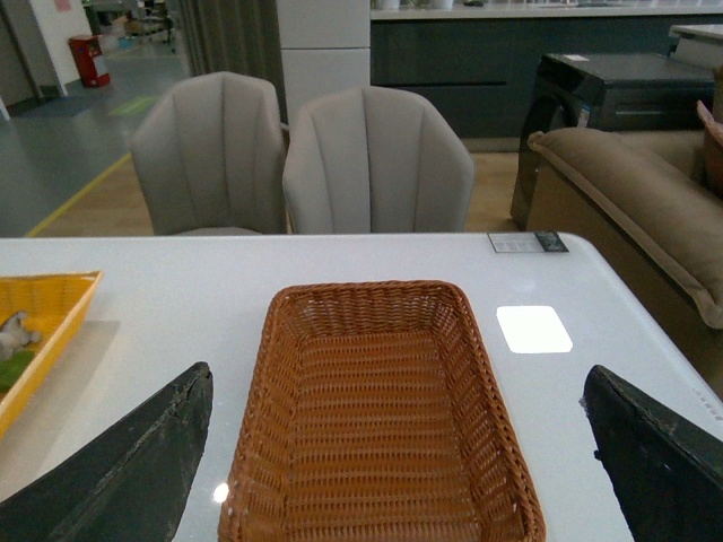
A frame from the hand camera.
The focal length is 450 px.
Checking: how far is the spot at <249, 218> from the spot at <258, 103>? Use centimeters. Return JSON.
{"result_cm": 35.0}

Which of the spot at <346, 102> and the spot at <433, 431> is the camera farther from? Return JSON.
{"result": "spot at <346, 102>"}

How long would a straight line from the spot at <615, 220> to the spot at <433, 431> be? Use centimeters. Return JSON.
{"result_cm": 98.1}

How much is the distance from the spot at <346, 102> to the spot at <237, 230>? Use centimeters. Return JSON.
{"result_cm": 57.1}

I want to know how far the spot at <249, 218> is from the camera. Use centimeters. Return JSON.
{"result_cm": 142.4}

depth from camera for the spot at <526, 321>
Use centimeters. Return JSON.
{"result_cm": 63.9}

